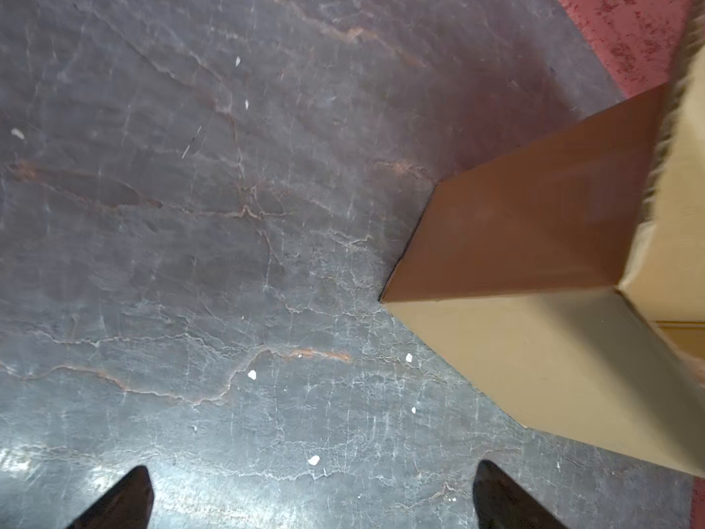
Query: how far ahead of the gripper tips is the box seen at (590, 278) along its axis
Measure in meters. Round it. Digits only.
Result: 0.07
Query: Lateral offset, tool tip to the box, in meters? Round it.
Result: right 0.12
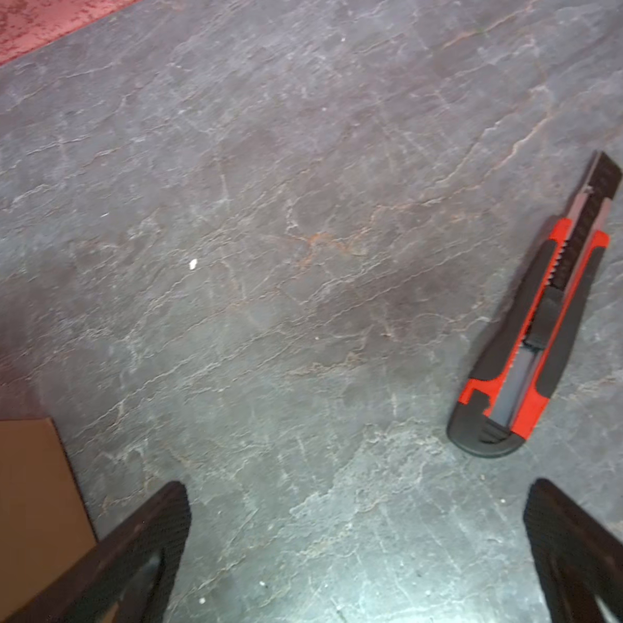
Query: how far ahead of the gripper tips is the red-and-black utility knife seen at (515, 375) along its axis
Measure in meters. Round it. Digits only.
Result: 0.10
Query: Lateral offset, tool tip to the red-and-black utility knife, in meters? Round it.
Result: right 0.10
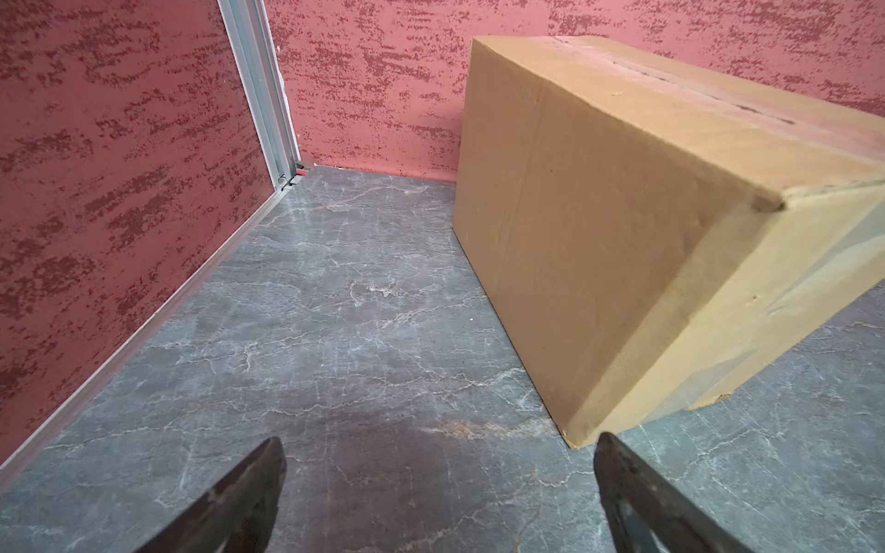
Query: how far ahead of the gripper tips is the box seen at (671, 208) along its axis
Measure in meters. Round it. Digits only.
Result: 0.04
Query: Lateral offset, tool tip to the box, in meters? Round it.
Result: right 0.08
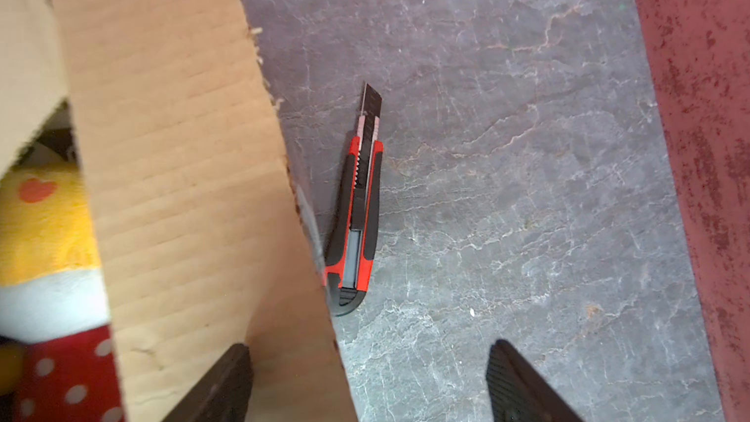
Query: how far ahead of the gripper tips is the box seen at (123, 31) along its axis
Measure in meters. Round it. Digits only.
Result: 0.06
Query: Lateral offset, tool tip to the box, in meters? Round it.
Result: left 0.08
